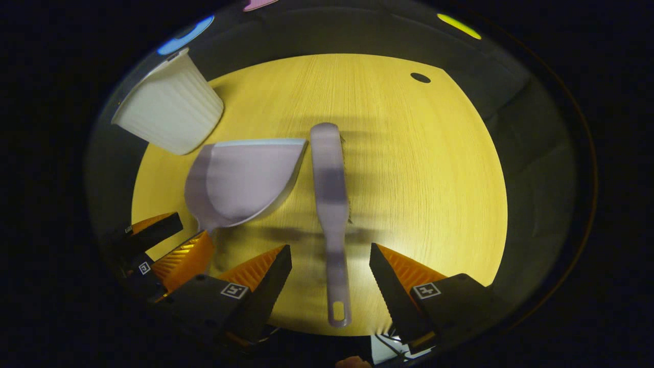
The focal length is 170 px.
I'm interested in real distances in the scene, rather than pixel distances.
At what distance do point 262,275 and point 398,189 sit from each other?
17.2cm

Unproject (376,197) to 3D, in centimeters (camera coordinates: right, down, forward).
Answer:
(5.7, 1.3, 18.5)

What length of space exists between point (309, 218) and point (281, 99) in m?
0.217

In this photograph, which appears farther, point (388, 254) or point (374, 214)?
point (374, 214)

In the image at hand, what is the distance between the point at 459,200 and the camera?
172 mm

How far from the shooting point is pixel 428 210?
17.5cm

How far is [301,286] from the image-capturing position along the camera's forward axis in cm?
16.8

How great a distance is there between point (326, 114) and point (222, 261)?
0.293m

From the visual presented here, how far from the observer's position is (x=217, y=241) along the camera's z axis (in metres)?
0.189

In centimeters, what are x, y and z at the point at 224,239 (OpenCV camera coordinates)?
(-14.7, 8.3, 18.8)

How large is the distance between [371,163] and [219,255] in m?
0.261

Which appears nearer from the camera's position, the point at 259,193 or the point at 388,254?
the point at 388,254

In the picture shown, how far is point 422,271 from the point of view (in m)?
0.084

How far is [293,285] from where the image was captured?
0.554 feet

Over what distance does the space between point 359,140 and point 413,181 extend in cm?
9.1

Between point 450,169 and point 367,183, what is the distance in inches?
5.07

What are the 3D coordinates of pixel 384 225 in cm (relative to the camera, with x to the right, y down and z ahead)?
(6.6, 4.9, 17.7)

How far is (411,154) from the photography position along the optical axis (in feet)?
0.624

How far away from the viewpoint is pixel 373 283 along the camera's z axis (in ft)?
0.532

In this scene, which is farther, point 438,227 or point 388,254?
point 438,227

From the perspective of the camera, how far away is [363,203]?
0.185 meters
